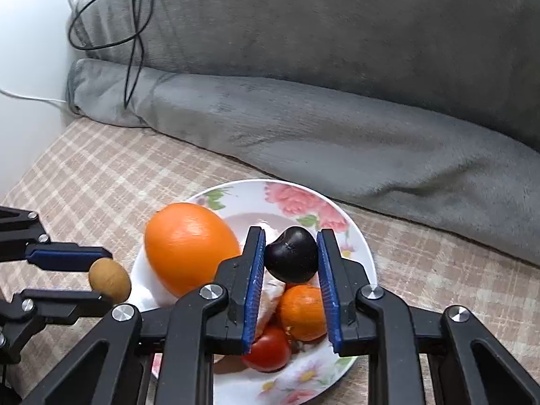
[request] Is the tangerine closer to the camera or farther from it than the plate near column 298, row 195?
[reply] Closer
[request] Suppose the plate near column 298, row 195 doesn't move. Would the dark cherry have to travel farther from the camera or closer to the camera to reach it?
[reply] Farther
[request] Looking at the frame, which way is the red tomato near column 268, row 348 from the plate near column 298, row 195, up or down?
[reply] Down
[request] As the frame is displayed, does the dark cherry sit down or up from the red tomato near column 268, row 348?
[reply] Up
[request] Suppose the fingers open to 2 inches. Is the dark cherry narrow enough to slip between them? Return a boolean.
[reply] True
